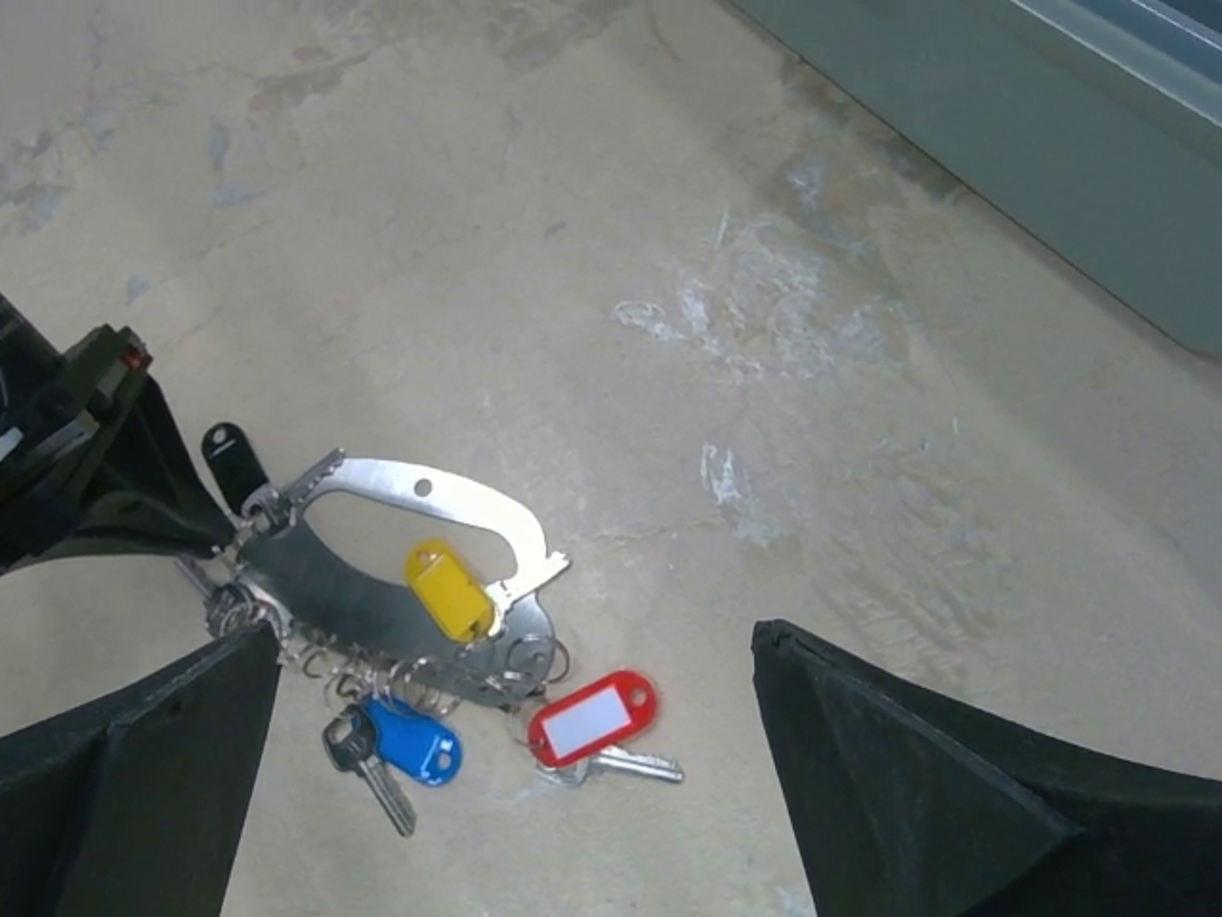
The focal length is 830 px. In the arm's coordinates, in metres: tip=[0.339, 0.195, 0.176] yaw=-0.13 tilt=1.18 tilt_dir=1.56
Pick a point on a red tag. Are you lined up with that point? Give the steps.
Red tag: at (602, 715)
Going straight down, the gripper lands at: (649, 694)
Error right in the picture: about -0.017 m
Error up in the picture: about -0.007 m
Picture right, in the arm's axes = (cos(yaw), sin(yaw)) = (cos(-0.13), sin(-0.13)) = (0.992, -0.130)
Picture up, in the arm's axes = (-sin(yaw), cos(yaw)) = (0.130, 0.992)
Move = error right * picture right + error up * picture up = -0.017 * (0.992, -0.130) + (-0.007) * (0.130, 0.992) = (-0.018, -0.005) m
New position = tip + move = (0.339, 0.195) + (-0.018, -0.005) = (0.321, 0.190) m
Length of the move = sqrt((-0.018)^2 + (-0.005)^2) = 0.019 m
Lined up (within 0.02 m)? 0.019 < 0.02, so yes
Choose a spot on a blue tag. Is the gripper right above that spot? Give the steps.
Blue tag: at (417, 746)
Going straight down, the gripper lands at: (649, 694)
Error right in the picture: about -0.088 m
Error up in the picture: about -0.016 m
Picture right, in the arm's axes = (cos(yaw), sin(yaw)) = (cos(-0.13), sin(-0.13)) = (0.992, -0.130)
Picture up, in the arm's axes = (-sin(yaw), cos(yaw)) = (0.130, 0.992)
Move = error right * picture right + error up * picture up = -0.088 * (0.992, -0.130) + (-0.016) * (0.130, 0.992) = (-0.089, -0.004) m
New position = tip + move = (0.339, 0.195) + (-0.089, -0.004) = (0.250, 0.191) m
Length of the move = sqrt((-0.089)^2 + (-0.004)^2) = 0.089 m
Lined up (within 0.02 m)? 0.089 >= 0.02, so no
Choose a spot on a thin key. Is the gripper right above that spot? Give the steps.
Thin key: at (350, 734)
Going straight down, the gripper lands at: (649, 694)
Error right in the picture: about -0.117 m
Error up in the picture: about -0.012 m
Picture right, in the arm's axes = (cos(yaw), sin(yaw)) = (cos(-0.13), sin(-0.13)) = (0.992, -0.130)
Picture up, in the arm's axes = (-sin(yaw), cos(yaw)) = (0.130, 0.992)
Move = error right * picture right + error up * picture up = -0.117 * (0.992, -0.130) + (-0.012) * (0.130, 0.992) = (-0.118, 0.003) m
New position = tip + move = (0.339, 0.195) + (-0.118, 0.003) = (0.221, 0.198) m
Length of the move = sqrt((-0.118)^2 + 0.003^2) = 0.118 m
Lined up (within 0.02 m)? 0.118 >= 0.02, so no
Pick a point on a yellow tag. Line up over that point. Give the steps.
Yellow tag: at (461, 610)
Going straight down, the gripper lands at: (649, 694)
Error right in the picture: about -0.071 m
Error up in the picture: about 0.033 m
Picture right, in the arm's axes = (cos(yaw), sin(yaw)) = (cos(-0.13), sin(-0.13)) = (0.992, -0.130)
Picture up, in the arm's axes = (-sin(yaw), cos(yaw)) = (0.130, 0.992)
Move = error right * picture right + error up * picture up = -0.071 * (0.992, -0.130) + 0.033 * (0.130, 0.992) = (-0.066, 0.042) m
New position = tip + move = (0.339, 0.195) + (-0.066, 0.042) = (0.273, 0.237) m
Length of the move = sqrt((-0.066)^2 + 0.042^2) = 0.078 m
Lined up already (within 0.02 m)? 0.078 >= 0.02, so no
